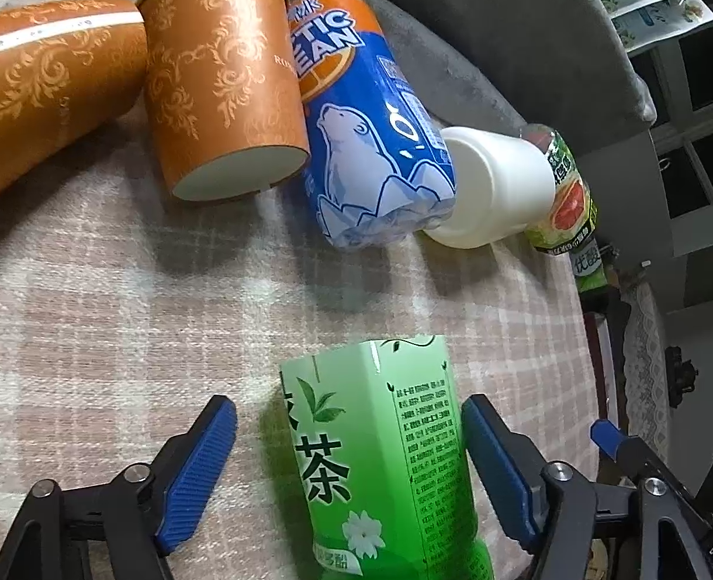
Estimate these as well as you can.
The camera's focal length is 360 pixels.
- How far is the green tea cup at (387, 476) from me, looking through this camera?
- 8.5 centimeters.
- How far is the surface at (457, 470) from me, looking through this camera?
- 9.6 centimeters.
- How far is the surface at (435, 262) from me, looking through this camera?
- 21.6 centimeters.
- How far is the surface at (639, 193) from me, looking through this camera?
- 47.5 centimeters.
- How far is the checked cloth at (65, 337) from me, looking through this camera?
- 8.7 centimeters.
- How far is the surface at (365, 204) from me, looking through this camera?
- 12.6 centimeters.
